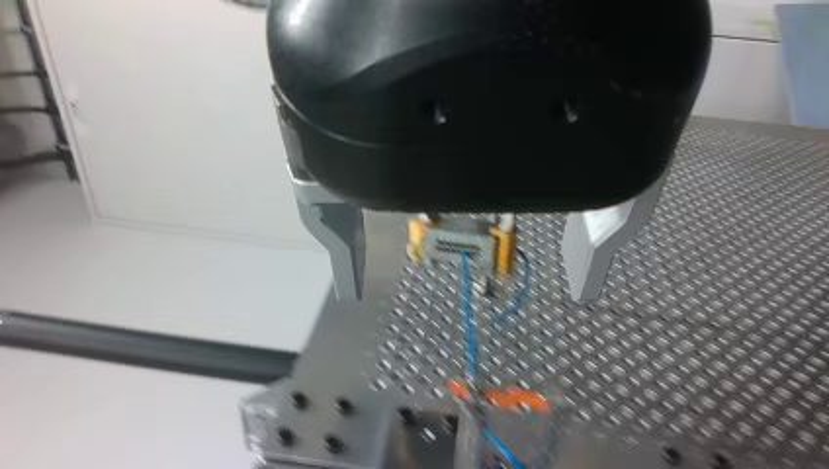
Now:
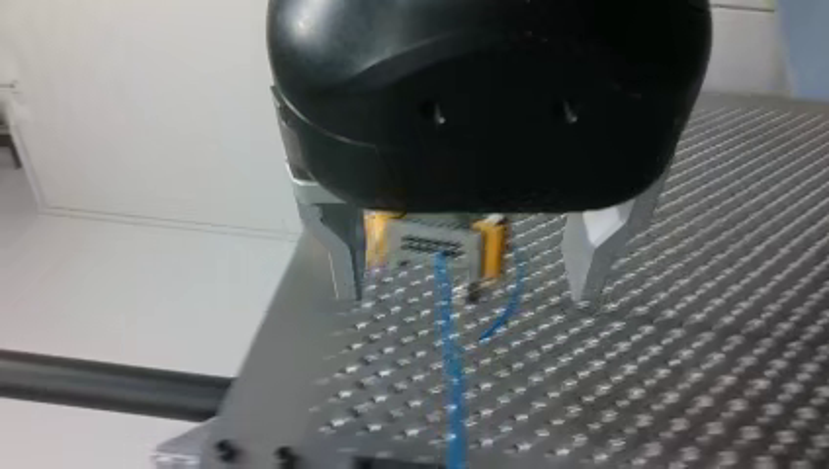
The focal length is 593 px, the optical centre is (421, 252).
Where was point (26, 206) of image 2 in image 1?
[80, 215]
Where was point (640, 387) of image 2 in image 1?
[623, 364]
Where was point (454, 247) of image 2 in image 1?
[474, 249]
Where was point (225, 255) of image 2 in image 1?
[263, 262]
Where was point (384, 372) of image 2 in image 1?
[417, 347]
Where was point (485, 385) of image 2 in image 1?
[498, 359]
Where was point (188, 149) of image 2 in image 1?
[231, 164]
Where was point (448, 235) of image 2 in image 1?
[470, 239]
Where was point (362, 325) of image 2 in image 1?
[400, 312]
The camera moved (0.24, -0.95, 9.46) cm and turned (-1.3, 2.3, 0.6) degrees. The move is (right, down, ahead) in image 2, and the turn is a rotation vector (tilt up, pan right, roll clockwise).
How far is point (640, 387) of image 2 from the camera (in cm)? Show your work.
Same point in image 1: (623, 364)
Lens distortion: small
Corrected for the turn = (623, 364) rotated by (1.3, -2.3, -0.6) degrees = (597, 347)
Disparity in x = 597 - 640 = -43 px
Pixels from centre = 597 - 421 = 176 px
Depth = (focal length · move right - pixels from centre · move ahead) / disparity = (593 · 0.24 - 176 · 9.46) / (-43) = (142.32 - 1664.96) / (-43) = -1522.64 / (-43) = 35.4 cm
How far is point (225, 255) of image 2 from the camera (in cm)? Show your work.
Same point in image 1: (263, 262)
Lens distortion: small
Corrected for the turn = (263, 262) rotated by (1.3, -2.3, -0.6) degrees = (237, 250)
Disparity in x = 237 - 225 = 12 px
Pixels from centre = 237 - 421 = -184 px
Depth = (focal length · move right - pixels from centre · move ahead) / disparity = (593 · 0.24 - (-184) · 9.46) / 12 = (142.32 - (-1740.64)) / 12 = 1882.96 / 12 = 156.9 cm
